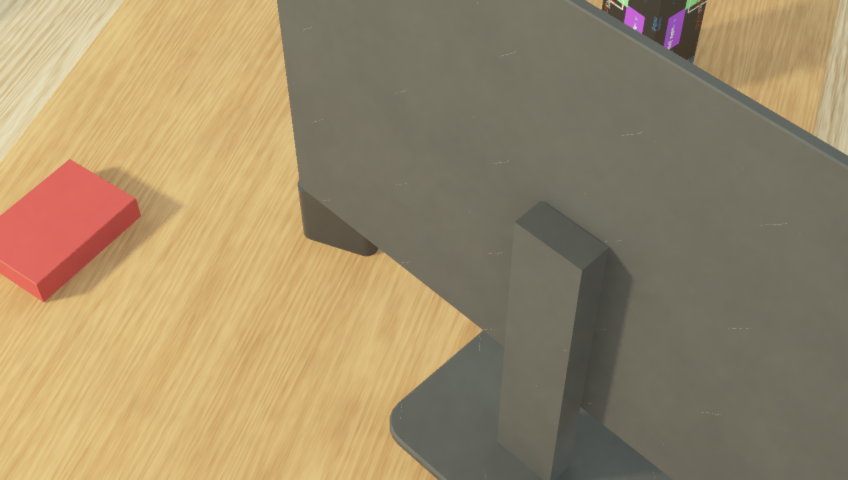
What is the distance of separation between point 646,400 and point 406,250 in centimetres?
23.4

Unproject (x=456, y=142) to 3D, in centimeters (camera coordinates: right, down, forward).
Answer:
(2.2, -6.5, 81.8)

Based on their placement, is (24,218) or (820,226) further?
(24,218)

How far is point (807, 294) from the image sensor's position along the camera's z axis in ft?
2.130

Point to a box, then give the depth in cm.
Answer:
(61, 228), 110.0 cm

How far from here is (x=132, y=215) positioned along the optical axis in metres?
1.130

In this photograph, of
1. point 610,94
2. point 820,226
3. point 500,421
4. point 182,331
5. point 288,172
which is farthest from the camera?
point 288,172

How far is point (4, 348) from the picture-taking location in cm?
105.0

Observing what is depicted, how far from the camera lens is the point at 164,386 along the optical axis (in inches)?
40.34

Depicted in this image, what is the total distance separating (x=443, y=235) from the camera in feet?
2.971

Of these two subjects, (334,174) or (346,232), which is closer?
(334,174)

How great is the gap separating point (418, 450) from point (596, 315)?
23.0cm

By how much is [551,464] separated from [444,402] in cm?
11.3

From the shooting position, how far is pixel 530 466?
960mm

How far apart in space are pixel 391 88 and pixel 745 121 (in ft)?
0.973

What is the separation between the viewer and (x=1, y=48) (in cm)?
241.2

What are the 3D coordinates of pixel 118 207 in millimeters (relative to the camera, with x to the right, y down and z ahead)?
(-277, -29, 1115)

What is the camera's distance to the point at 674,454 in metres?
0.843
